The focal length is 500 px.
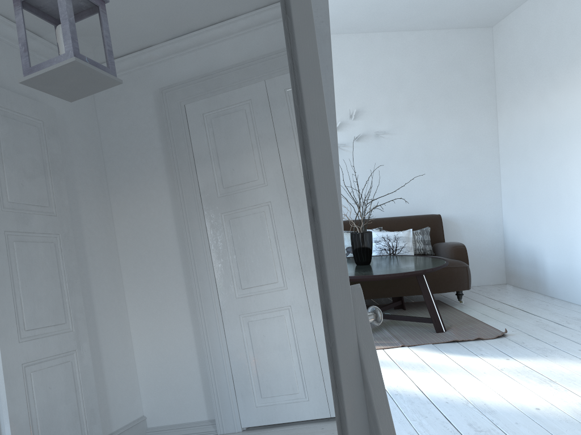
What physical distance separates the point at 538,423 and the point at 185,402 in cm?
215

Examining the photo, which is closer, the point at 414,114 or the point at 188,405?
the point at 188,405

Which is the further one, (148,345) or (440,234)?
(440,234)

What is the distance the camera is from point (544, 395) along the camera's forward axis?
97.8 inches

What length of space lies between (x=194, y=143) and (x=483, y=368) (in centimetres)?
282

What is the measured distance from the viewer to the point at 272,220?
24.5 inches

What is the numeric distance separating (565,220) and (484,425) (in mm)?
2878

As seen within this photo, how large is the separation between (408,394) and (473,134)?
3698 mm

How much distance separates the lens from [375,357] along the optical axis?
2.26ft

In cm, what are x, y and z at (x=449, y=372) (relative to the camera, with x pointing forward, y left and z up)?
(290, -91, -84)

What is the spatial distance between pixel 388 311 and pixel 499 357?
1543mm

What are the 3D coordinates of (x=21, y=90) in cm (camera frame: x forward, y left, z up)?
(46, 25, 12)

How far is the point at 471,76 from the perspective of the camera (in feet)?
17.9

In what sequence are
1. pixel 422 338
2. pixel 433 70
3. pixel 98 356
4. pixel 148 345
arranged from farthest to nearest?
1. pixel 433 70
2. pixel 422 338
3. pixel 148 345
4. pixel 98 356

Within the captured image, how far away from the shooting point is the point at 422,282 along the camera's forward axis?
3800mm

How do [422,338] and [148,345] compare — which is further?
[422,338]

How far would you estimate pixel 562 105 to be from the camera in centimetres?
435

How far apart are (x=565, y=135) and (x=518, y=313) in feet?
5.23

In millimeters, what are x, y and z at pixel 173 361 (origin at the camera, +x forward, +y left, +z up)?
(521, 121, -140)

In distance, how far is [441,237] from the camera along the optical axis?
5217 mm

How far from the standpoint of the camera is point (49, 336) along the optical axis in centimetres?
45

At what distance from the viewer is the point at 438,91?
5.44m

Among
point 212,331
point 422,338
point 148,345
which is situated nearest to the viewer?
point 148,345
